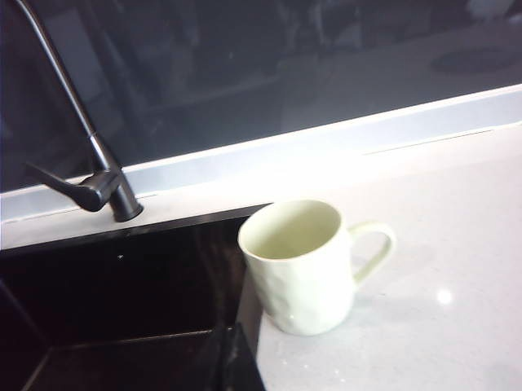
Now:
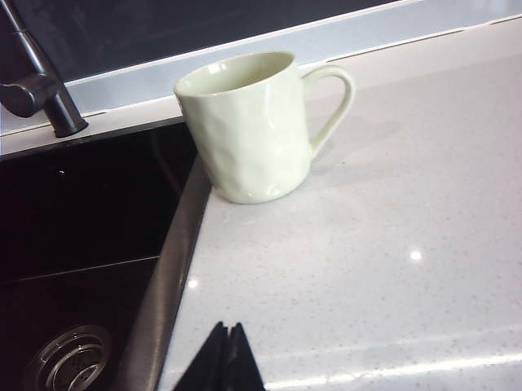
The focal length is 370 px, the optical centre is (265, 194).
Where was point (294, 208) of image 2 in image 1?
[340, 346]
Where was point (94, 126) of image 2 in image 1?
[149, 211]
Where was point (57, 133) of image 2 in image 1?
[116, 217]
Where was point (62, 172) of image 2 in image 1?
[121, 256]
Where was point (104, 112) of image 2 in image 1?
[157, 193]
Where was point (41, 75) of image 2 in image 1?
[106, 172]
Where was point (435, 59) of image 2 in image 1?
[466, 167]
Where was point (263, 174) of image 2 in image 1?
[313, 315]
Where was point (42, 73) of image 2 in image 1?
[107, 170]
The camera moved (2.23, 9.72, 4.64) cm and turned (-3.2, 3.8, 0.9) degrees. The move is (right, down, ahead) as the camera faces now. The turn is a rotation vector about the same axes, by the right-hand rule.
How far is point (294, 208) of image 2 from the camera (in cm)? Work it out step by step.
Same point in image 1: (340, 346)
Lens distortion: small
With the camera's turn undone = (340, 346) rotated by (3.2, -3.8, -0.9) degrees = (316, 320)
Disparity in y = 320 - 208 = 112 px
Pixels from centre = 320 - 194 = 126 px
Depth = (focal length * move down - pixels from centre * move ahead) / disparity = (370 * 9.72 - 126 * 4.64) / 112 = (3596.4 - 584.64) / 112 = 3011.76 / 112 = 26.9 cm
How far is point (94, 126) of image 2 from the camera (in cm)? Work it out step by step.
Same point in image 1: (149, 211)
Lens distortion: small
With the camera's turn undone = (149, 211) rotated by (3.2, -3.8, -0.9) degrees = (122, 193)
Disparity in y = 193 - 126 = 67 px
Pixels from centre = 193 - 194 = -1 px
Depth = (focal length * move down - pixels from centre * move ahead) / disparity = (370 * 9.72 - (-1) * 4.64) / 67 = (3596.4 - (-4.64)) / 67 = 3601.04 / 67 = 53.7 cm
